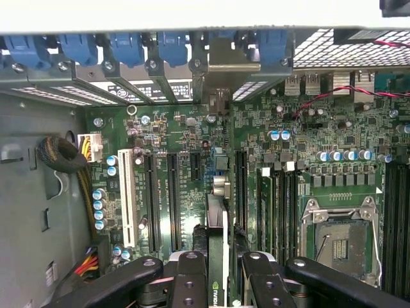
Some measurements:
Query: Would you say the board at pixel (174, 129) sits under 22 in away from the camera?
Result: yes
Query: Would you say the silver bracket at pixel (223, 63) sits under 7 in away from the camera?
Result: yes
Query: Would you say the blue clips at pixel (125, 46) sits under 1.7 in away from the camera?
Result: no
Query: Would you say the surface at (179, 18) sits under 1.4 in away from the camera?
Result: no
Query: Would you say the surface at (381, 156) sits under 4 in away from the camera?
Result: no
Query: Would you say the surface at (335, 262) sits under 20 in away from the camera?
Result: yes
